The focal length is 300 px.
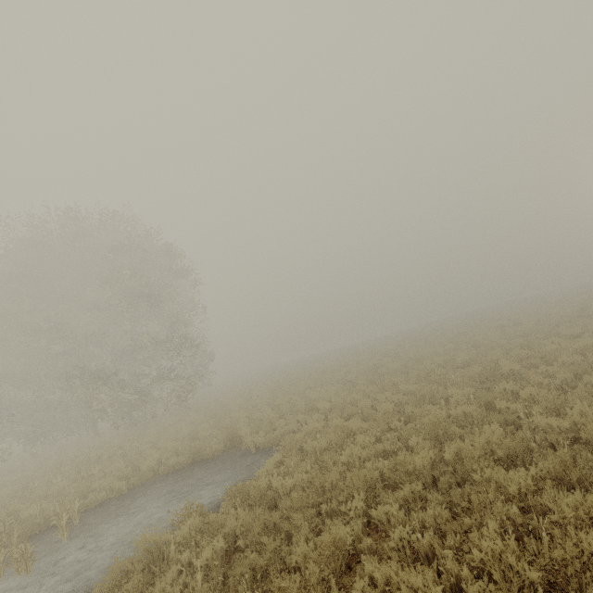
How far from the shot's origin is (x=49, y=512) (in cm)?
927

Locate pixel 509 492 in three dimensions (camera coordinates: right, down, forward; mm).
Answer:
(3146, 2899, 4387)

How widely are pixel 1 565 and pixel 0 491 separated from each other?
27.1ft

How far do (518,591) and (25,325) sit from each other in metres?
24.7

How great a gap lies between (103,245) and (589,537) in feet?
98.3

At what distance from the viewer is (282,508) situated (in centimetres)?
607

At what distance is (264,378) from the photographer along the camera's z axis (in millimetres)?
32812

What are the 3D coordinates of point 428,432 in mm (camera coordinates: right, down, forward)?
(3253, 3344, 7305)

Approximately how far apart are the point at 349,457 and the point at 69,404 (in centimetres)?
2281

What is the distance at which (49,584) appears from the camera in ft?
20.4

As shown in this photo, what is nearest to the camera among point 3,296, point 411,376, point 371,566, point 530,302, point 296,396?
point 371,566

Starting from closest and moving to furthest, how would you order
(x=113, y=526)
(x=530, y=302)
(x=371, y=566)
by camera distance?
(x=371, y=566) → (x=113, y=526) → (x=530, y=302)

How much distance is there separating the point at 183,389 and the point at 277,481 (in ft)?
55.8

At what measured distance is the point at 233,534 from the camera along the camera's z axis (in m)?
5.47

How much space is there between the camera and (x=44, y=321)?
64.7 feet

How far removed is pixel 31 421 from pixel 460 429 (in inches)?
1038

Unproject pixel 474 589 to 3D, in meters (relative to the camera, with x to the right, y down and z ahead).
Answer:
(1.84, 3.03, 3.06)

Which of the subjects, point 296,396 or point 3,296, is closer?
point 296,396

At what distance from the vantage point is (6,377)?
1991 centimetres

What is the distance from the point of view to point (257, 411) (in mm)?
15172

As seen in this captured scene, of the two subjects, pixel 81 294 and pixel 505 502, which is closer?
pixel 505 502
